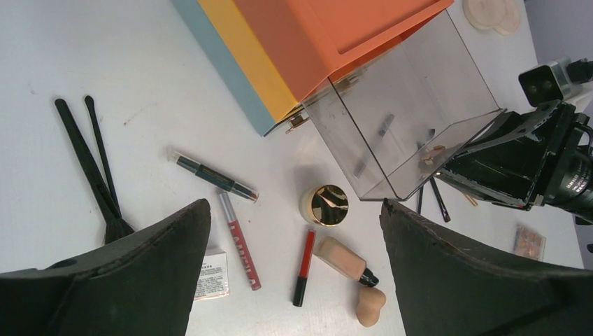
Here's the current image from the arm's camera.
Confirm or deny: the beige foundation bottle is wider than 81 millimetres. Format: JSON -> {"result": false}
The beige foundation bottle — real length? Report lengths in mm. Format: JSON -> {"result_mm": 102}
